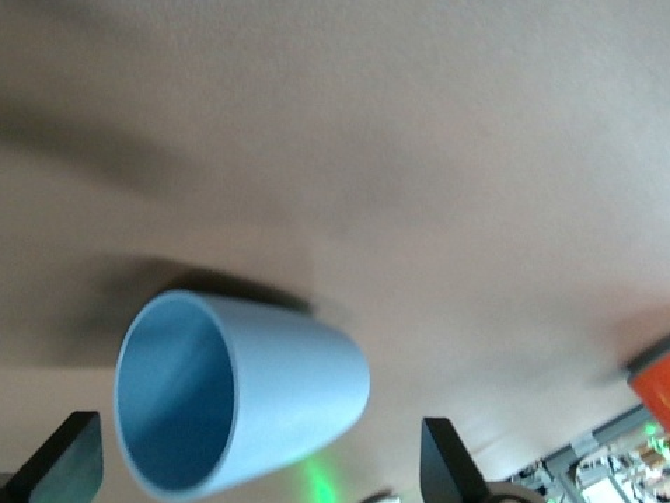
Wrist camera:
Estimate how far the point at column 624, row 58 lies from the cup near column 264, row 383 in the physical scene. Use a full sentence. The actual distance between the cup near column 264, row 383 and the point at column 624, row 58 is close to 196 millimetres.
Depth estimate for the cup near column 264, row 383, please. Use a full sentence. The cup near column 264, row 383 is at a depth of 198 millimetres.
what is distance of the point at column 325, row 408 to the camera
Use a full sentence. As far as I can tell, the point at column 325, row 408 is 236 millimetres from the camera.
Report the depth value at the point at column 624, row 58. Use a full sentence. The distance from the camera to the point at column 624, row 58 comes out to 230 millimetres.
